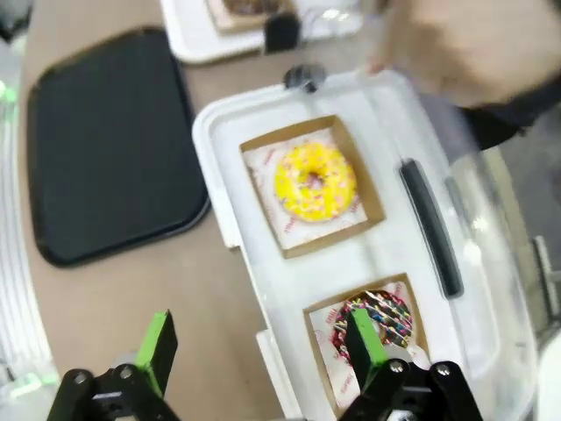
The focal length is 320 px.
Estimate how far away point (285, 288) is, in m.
0.36
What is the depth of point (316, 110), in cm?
40.7
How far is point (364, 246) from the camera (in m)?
0.38
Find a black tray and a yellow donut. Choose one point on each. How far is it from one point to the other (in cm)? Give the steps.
Black tray: at (117, 183), depth ~ 37.2 cm
Yellow donut: at (320, 201), depth ~ 34.6 cm
Gap in the image plane ~ 25.6 cm
Depth gap = 37.2 - 34.6 = 2.6 cm
Distance = sqrt(gap in the image plane**2 + depth gap**2) = sqrt(25.6**2 + 2.6**2) = 25.7 cm
